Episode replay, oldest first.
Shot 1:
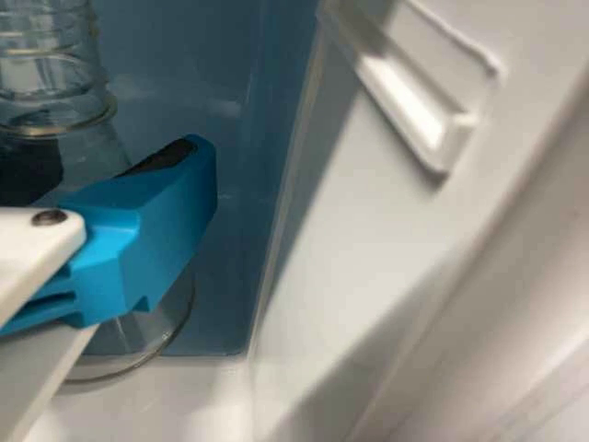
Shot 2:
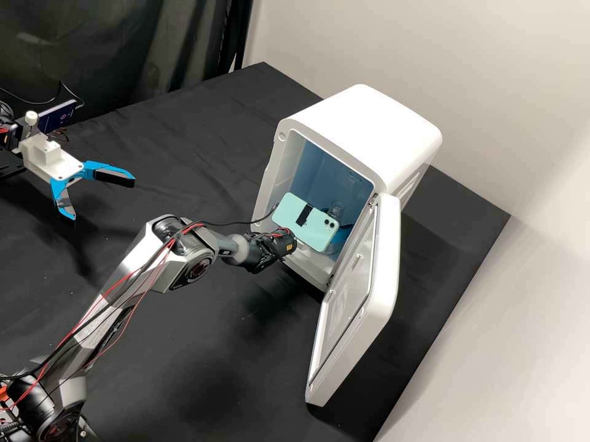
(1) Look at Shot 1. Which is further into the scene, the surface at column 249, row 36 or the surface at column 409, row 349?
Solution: The surface at column 249, row 36.
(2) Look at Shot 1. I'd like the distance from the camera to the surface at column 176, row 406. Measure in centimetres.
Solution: Approximately 17.5 centimetres.
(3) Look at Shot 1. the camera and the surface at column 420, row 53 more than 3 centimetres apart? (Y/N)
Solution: Y.
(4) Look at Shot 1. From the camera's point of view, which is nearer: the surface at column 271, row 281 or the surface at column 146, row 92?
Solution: The surface at column 271, row 281.
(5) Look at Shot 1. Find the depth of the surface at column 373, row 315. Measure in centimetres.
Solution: Approximately 7.8 centimetres.
